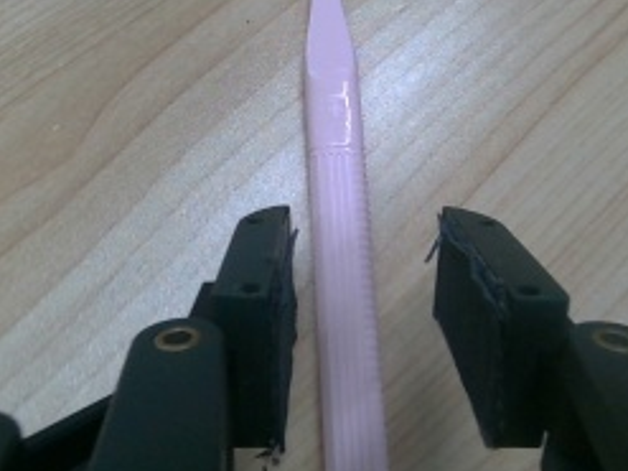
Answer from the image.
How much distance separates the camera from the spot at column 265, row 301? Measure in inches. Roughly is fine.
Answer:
Estimated at 3 in.
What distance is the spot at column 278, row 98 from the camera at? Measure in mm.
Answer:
It's about 134 mm away.
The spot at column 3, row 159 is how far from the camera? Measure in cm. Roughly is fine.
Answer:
It's roughly 13 cm from the lens.
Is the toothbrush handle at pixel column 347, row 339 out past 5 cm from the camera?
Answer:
Yes
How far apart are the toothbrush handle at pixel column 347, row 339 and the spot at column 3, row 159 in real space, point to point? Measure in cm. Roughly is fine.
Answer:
Approximately 9 cm.
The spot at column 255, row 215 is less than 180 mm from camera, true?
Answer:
Yes
